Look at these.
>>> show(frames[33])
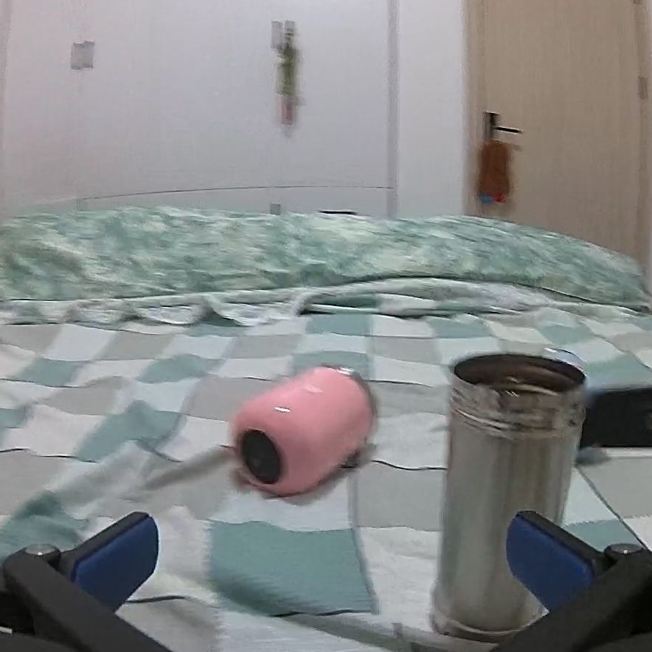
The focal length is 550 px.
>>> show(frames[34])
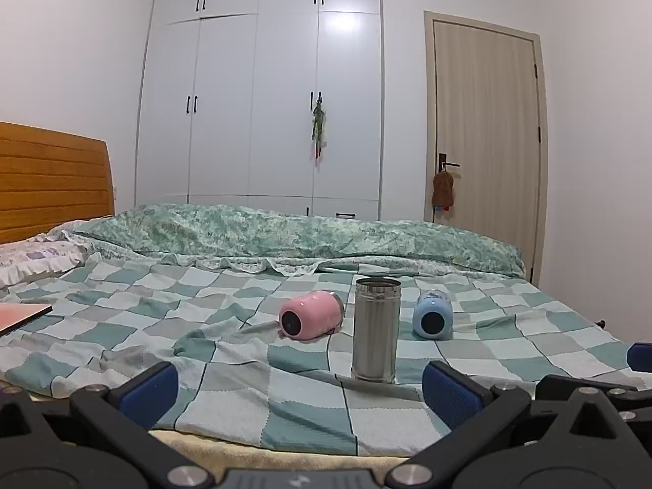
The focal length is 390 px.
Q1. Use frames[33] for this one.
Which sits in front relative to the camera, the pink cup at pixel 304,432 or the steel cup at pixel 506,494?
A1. From the camera's viewpoint, the closer of the pink cup at pixel 304,432 and the steel cup at pixel 506,494 is the steel cup.

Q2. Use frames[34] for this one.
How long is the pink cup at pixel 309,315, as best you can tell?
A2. Tip to tip, the pink cup at pixel 309,315 measures about 12.4 cm.

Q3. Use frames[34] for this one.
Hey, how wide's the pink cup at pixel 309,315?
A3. The breadth of the pink cup at pixel 309,315 is about 8.0 cm.

